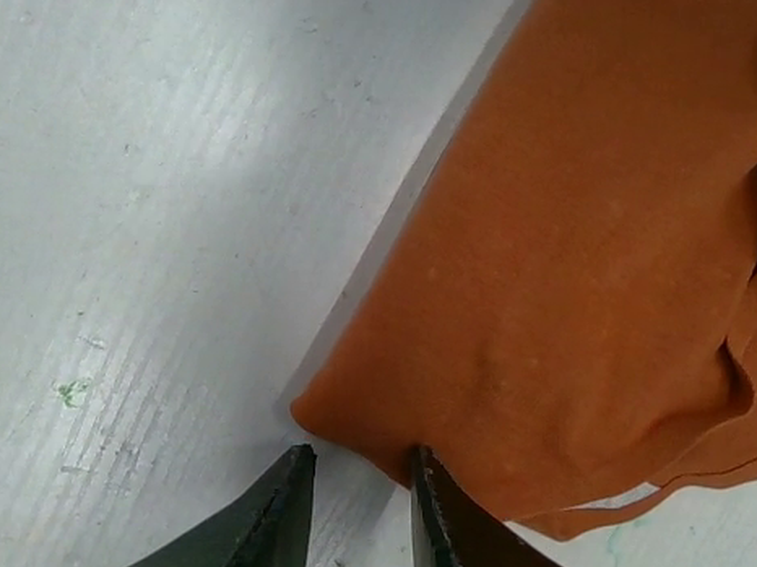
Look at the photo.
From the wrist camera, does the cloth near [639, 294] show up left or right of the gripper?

right

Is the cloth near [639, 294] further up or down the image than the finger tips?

up

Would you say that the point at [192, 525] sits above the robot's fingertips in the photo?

no

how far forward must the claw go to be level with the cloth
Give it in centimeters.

2.7 cm

